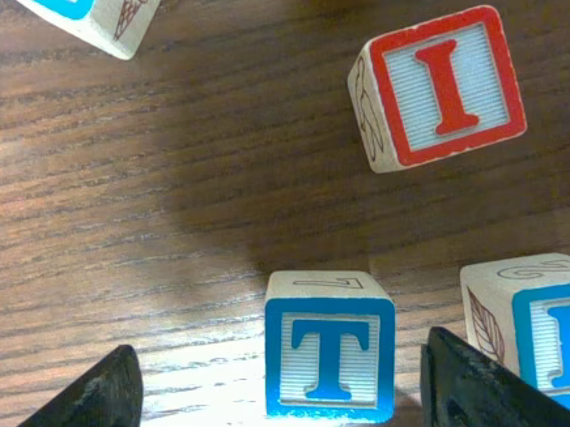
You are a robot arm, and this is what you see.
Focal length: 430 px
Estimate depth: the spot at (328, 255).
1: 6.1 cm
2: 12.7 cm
2
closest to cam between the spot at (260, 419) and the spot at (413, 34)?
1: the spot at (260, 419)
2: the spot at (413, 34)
2
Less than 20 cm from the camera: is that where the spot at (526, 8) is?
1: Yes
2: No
1
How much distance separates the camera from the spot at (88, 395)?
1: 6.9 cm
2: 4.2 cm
1
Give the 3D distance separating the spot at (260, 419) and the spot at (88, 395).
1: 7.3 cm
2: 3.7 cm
1
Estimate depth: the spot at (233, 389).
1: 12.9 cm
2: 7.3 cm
1
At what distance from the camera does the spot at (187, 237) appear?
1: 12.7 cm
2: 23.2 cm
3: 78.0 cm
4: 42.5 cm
1
